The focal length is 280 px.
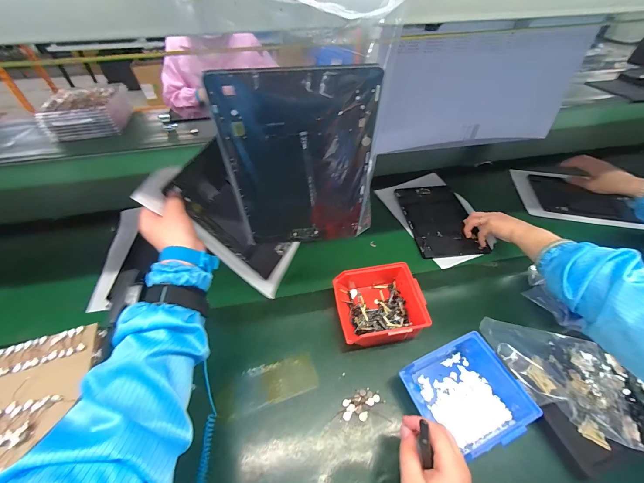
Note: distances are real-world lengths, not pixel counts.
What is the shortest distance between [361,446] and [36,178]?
1.386 meters

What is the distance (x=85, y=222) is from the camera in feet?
2.669

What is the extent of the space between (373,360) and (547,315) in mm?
338

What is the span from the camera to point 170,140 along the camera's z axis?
3.375 ft

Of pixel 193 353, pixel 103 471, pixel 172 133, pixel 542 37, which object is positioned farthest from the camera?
pixel 172 133

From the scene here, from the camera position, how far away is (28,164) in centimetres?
98.5

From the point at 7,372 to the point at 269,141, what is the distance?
534 mm

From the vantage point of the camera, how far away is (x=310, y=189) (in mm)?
336

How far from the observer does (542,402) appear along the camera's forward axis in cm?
38.1

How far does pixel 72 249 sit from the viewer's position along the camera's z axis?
791 mm

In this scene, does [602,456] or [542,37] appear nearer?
[602,456]

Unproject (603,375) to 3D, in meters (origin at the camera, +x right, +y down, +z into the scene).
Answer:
(0.429, 0.204, 0.421)

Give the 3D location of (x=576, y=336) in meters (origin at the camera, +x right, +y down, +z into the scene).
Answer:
(0.423, 0.158, 0.460)

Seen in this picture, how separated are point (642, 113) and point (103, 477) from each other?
1931 millimetres

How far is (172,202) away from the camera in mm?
393

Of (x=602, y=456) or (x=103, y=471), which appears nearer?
(x=103, y=471)

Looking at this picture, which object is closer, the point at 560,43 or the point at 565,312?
the point at 565,312

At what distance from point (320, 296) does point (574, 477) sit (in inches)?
16.37

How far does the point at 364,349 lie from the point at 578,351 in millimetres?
339

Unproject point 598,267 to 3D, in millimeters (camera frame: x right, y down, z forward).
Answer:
(374, 34, 375)

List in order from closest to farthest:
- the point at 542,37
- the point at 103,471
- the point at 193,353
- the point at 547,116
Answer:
1. the point at 103,471
2. the point at 193,353
3. the point at 542,37
4. the point at 547,116

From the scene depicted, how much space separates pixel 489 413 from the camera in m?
0.401

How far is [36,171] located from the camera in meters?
1.017
